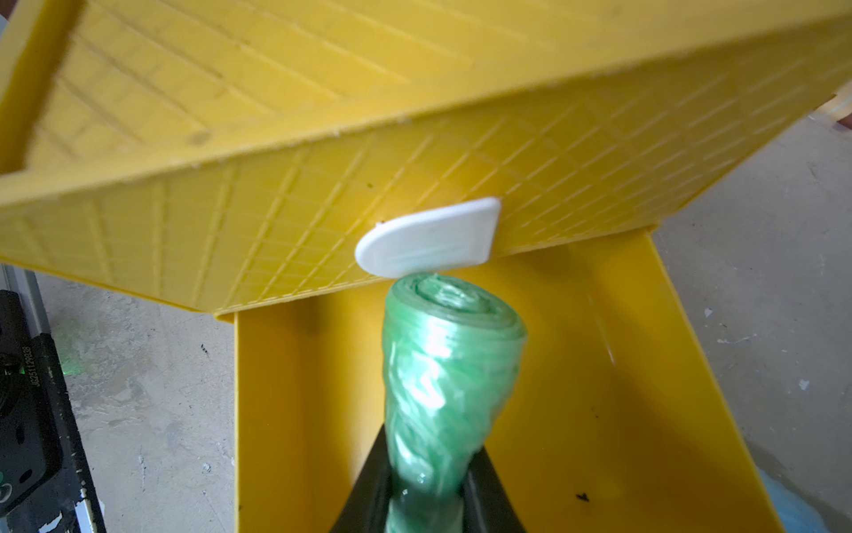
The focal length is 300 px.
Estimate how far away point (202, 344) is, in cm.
28.0
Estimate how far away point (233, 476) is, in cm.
24.1
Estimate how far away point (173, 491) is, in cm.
24.1
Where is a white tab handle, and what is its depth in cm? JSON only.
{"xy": [428, 237], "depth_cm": 7.0}
